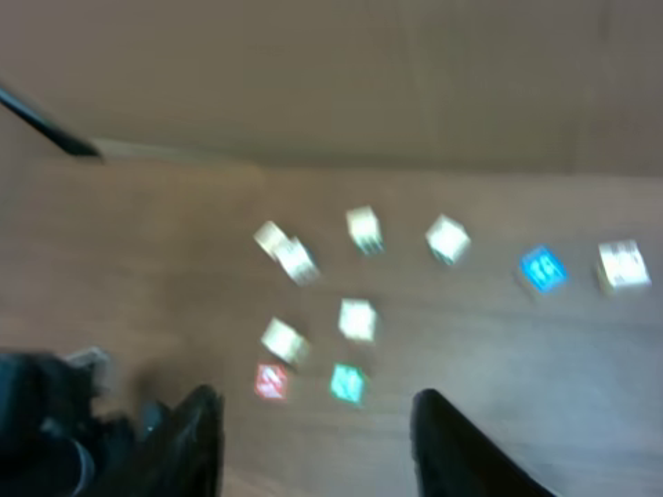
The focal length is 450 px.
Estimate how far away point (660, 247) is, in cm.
41.4
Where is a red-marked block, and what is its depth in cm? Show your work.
Position in the image: (271, 381)
Edges: (271, 365), (271, 399)
Size in the image = 399 - 365 = 34 px
Actual size ≈ 3.4 cm
Distance from the camera = focal length * actual size / size in the image = 450 * 3.4 / 34 = 45.0 cm
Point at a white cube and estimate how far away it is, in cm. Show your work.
Position in the image: (446, 235)
Edges: (435, 254), (459, 225)
Size in the image = sqrt((459 - 435)^2 + (254 - 225)^2) = 38 px
Actual size ≈ 3.9 cm
Distance from the camera = focal length * actual size / size in the image = 450 * 3.9 / 38 = 46.2 cm
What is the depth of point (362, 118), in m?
0.49
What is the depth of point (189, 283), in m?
0.58
